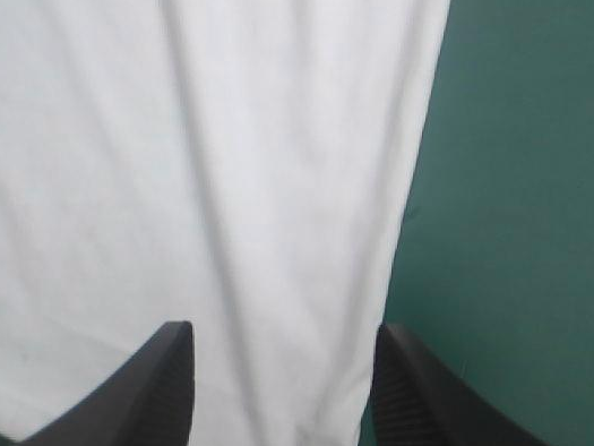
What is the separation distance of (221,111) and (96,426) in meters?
0.18

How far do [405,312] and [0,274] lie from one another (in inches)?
7.28

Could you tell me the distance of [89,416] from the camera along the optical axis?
81 mm

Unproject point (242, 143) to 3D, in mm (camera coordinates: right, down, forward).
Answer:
(-23, -34, 236)

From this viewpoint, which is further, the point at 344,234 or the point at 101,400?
the point at 344,234

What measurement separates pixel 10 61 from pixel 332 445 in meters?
0.22

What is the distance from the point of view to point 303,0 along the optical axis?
0.745 ft

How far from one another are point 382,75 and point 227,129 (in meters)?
0.07

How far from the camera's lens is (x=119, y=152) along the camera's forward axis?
246 mm

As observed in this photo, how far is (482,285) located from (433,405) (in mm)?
150

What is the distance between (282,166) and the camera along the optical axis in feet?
0.76

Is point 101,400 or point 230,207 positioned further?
point 230,207

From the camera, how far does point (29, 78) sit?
0.827 feet

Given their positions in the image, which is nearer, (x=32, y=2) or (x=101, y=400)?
(x=101, y=400)

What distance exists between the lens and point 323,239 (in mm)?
230

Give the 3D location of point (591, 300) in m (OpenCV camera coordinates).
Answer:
(0.113, 0.030, 0.221)

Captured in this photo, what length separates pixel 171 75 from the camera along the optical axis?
0.24m

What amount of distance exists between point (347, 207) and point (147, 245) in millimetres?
91

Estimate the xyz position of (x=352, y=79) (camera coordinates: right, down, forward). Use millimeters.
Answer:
(23, -59, 230)

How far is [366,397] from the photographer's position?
229 millimetres

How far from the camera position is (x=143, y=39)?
24.4 centimetres
